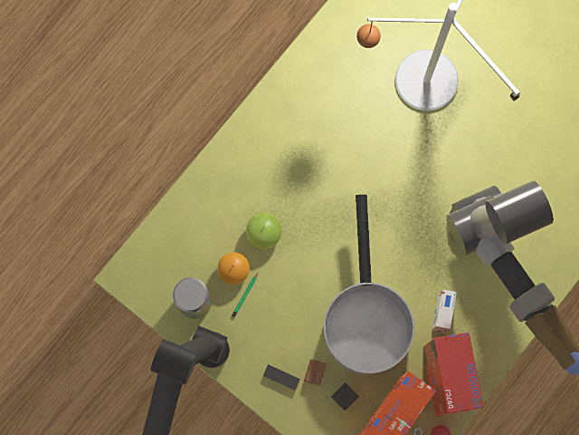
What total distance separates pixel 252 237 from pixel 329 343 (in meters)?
0.252

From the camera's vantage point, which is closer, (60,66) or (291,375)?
(291,375)

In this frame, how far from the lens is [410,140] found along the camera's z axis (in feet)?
8.693

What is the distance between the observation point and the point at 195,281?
8.122 ft

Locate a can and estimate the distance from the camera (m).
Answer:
[192, 297], 2.470 m

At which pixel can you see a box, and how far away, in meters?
[444,311], 2.508 meters

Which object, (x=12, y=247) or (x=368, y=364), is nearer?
(x=368, y=364)

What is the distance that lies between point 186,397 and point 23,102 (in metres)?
0.877

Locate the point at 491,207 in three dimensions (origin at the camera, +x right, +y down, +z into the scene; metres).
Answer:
(0.334, -0.017, 2.198)

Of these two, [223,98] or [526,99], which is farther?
[223,98]

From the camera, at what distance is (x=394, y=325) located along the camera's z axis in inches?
101.54

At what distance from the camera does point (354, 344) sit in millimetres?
2572

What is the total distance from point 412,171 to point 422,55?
0.236 metres

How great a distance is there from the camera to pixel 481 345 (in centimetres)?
257.6

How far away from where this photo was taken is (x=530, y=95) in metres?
2.666

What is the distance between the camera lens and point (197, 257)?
102.63 inches

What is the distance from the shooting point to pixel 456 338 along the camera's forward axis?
2381mm

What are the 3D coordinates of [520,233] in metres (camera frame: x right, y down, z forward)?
(0.382, 0.026, 2.193)

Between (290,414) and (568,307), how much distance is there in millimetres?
1088
